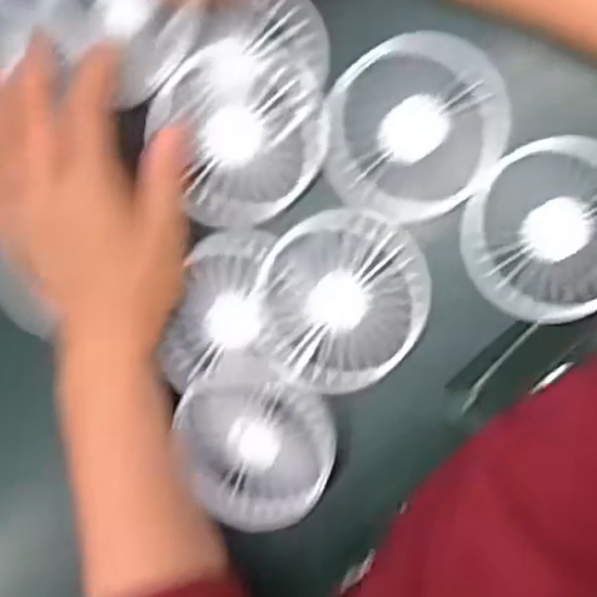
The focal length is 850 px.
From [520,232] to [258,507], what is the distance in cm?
21.3

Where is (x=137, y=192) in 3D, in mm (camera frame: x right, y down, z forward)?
(-82, -55, 449)

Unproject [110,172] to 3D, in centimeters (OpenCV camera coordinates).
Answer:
(-9.5, -6.5, 44.8)

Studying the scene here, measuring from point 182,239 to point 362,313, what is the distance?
0.105 m

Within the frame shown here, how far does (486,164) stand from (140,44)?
0.195 metres

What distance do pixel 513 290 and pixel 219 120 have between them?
0.580 ft

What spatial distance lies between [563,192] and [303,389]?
0.562ft

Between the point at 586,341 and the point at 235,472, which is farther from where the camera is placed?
the point at 235,472

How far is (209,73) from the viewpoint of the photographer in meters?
0.449

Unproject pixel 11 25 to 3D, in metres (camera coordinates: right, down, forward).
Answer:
(-0.153, -0.147, 0.477)

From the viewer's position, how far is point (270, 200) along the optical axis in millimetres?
464

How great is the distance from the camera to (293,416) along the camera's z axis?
46.0 cm

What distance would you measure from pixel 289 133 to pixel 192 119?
0.171ft

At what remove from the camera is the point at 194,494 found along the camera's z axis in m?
0.486

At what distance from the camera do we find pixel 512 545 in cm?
32.1

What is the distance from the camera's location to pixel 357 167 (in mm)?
450

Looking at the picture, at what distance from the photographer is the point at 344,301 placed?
451mm

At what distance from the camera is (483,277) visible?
1.435 feet

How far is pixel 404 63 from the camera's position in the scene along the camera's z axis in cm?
43.7
